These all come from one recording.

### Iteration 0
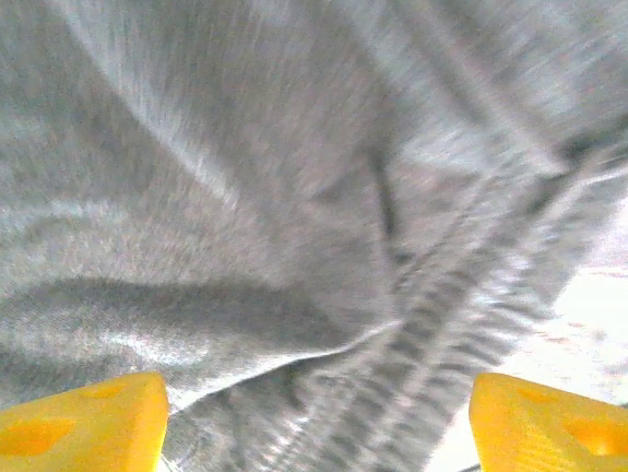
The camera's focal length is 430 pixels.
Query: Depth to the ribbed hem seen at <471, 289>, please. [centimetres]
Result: 18.8

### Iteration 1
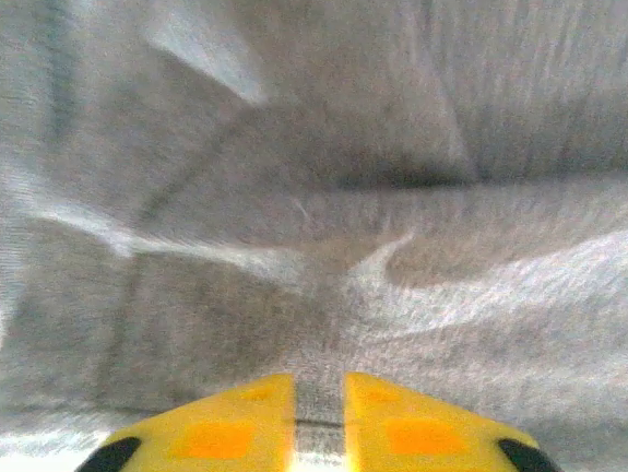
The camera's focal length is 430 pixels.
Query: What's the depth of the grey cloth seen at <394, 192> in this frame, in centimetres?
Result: 9.2

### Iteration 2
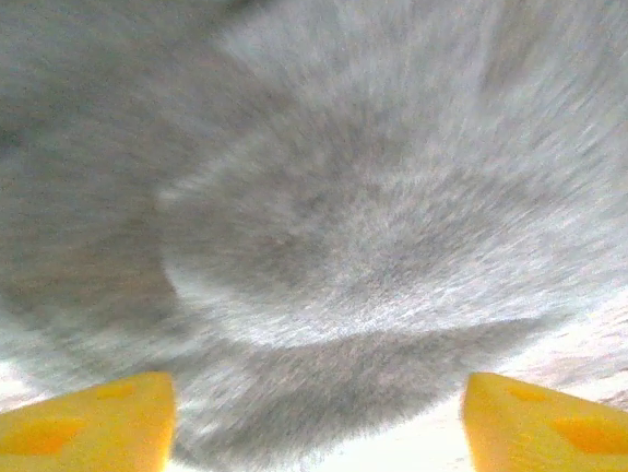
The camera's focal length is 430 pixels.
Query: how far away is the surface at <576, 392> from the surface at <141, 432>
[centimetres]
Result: 19.5
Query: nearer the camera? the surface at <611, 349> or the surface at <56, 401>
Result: surface at <56, 401>
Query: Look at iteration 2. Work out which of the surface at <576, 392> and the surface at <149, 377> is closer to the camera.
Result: surface at <149, 377>
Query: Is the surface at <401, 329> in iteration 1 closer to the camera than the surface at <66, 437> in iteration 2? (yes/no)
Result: No
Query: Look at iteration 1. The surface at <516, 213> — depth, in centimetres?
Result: 9.5
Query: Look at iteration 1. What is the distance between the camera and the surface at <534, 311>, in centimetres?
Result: 10.7
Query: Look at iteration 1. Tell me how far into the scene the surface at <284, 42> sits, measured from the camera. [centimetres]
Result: 7.9
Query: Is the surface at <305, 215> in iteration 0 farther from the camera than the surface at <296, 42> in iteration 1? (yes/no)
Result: Yes
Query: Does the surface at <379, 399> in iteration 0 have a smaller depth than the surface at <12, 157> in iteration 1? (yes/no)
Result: No
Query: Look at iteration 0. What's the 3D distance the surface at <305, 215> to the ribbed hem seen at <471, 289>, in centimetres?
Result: 8.6
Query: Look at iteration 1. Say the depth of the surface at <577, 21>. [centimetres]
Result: 7.9
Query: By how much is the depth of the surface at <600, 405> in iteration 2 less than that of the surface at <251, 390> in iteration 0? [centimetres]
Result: 10.5
